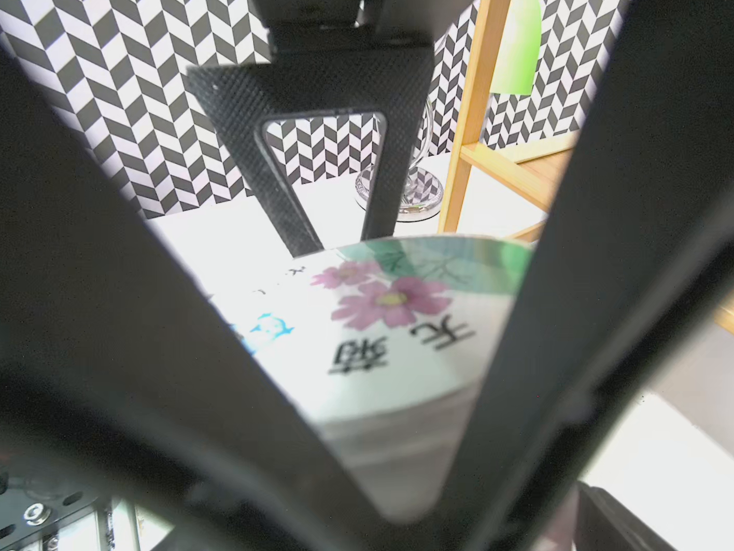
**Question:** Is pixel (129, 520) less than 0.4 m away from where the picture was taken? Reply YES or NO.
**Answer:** YES.

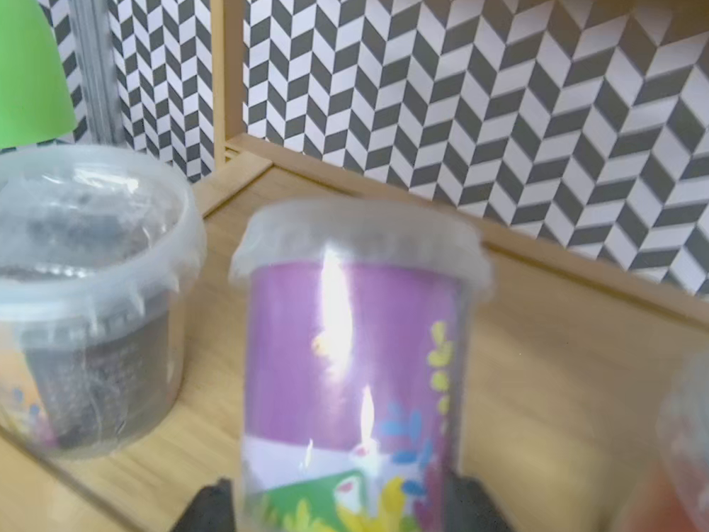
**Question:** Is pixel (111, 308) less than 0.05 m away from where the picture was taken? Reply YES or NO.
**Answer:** NO.

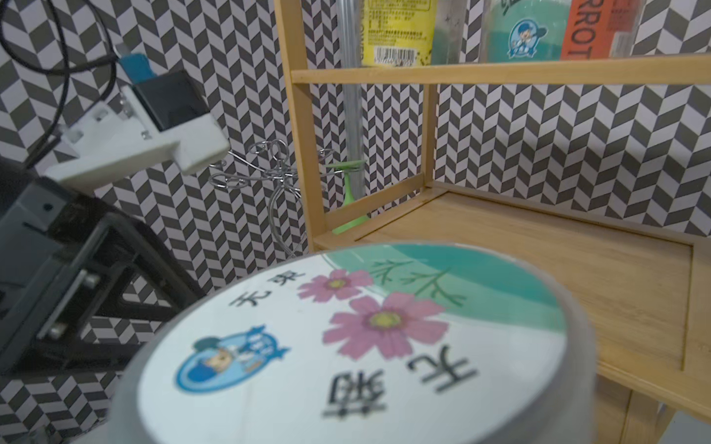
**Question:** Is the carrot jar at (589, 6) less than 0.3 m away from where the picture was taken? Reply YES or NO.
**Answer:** YES.

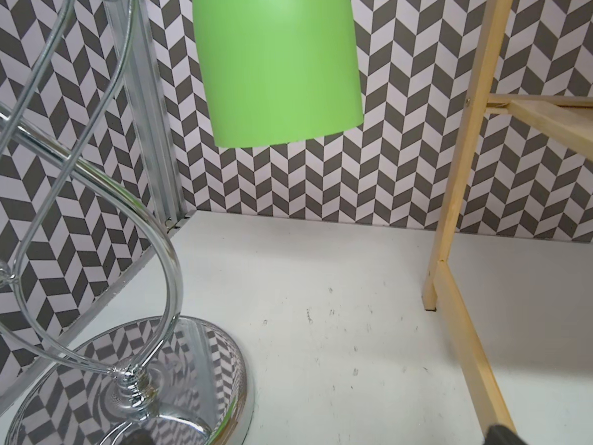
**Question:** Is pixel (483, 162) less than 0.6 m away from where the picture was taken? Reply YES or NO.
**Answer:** YES.

